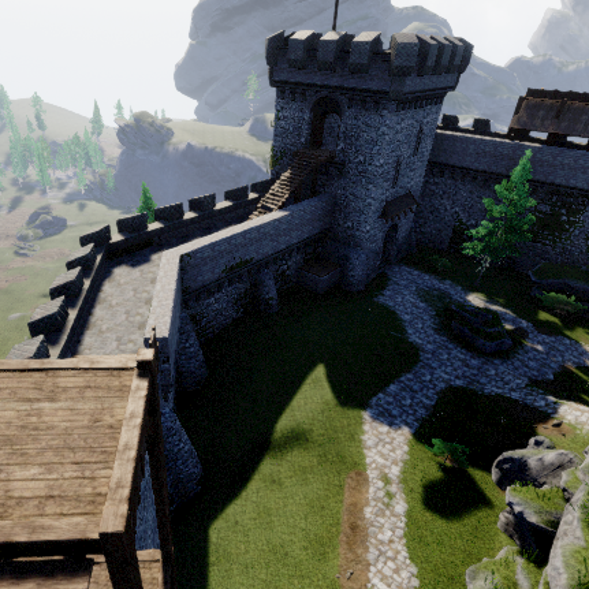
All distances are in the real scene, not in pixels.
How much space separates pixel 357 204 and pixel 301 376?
15413 mm

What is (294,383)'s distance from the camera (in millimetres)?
26376

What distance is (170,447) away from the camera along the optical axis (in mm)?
18492

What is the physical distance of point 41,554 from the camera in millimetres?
4206

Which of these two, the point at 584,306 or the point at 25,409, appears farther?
the point at 584,306

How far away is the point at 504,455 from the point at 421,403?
542 cm

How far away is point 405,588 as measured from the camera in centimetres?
1576

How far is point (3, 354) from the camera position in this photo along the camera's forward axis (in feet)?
184

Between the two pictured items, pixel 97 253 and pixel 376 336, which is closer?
pixel 97 253

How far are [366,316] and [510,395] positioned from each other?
11035mm

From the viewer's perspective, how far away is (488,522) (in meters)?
18.7

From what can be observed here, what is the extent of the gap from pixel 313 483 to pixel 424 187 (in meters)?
34.7

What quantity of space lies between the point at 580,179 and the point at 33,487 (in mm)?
44441

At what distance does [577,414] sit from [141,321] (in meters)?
21.2

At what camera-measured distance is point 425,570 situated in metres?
16.5

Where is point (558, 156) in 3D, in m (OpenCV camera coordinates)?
(20.85, -10.83, 39.61)

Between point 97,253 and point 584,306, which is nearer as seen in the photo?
point 97,253

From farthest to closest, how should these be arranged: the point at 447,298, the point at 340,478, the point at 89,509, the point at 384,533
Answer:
the point at 447,298 → the point at 340,478 → the point at 384,533 → the point at 89,509

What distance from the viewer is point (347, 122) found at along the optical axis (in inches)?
1336

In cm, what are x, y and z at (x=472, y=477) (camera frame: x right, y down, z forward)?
(813, 857, 2076)

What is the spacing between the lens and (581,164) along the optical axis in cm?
3894

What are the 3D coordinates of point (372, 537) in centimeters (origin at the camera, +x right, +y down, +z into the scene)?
(314, 1000, 1756)

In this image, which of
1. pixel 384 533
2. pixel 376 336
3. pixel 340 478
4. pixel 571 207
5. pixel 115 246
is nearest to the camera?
pixel 384 533
